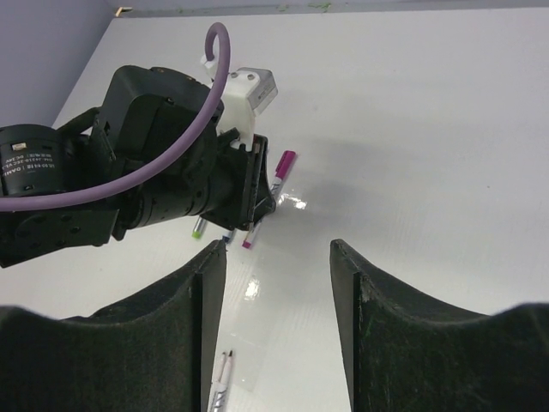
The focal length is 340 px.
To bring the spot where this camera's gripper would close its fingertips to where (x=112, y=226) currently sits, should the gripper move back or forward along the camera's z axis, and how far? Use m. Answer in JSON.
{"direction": "forward", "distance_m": 0.079}

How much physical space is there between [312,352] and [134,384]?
32.7 cm

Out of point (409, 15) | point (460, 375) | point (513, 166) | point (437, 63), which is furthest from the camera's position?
point (409, 15)

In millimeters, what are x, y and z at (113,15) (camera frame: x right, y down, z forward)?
(-376, -439, 751)

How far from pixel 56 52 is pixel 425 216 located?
760 mm

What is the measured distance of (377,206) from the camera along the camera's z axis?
1.280 ft

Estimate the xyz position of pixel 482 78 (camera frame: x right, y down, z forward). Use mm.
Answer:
(241, -157, 397)

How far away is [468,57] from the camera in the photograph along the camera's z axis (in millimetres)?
412

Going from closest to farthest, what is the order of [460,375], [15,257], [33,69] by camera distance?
[460,375] < [15,257] < [33,69]

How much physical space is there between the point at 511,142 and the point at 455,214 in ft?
0.329

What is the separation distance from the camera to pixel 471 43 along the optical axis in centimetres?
41.8

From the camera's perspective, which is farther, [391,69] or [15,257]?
[391,69]

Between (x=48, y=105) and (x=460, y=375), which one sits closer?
(x=460, y=375)

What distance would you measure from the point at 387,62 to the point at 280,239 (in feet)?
0.912

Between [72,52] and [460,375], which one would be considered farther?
[72,52]

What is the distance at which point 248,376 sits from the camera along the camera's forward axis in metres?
0.374

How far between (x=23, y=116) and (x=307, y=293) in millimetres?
660

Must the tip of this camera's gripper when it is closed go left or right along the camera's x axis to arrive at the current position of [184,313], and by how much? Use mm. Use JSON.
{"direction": "left", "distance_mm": 23}

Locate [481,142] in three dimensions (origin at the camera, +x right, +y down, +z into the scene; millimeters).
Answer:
(226, -77, 373)

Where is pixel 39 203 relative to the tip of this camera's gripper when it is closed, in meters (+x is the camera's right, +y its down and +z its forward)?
(-0.127, -0.019, 0.028)

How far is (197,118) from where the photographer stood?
206 mm

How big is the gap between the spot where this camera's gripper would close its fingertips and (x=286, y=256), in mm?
261

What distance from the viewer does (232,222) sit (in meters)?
0.336

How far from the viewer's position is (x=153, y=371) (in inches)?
2.58

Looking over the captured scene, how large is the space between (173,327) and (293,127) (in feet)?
1.369

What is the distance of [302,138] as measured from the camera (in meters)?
0.456

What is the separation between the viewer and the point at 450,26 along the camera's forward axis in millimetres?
436
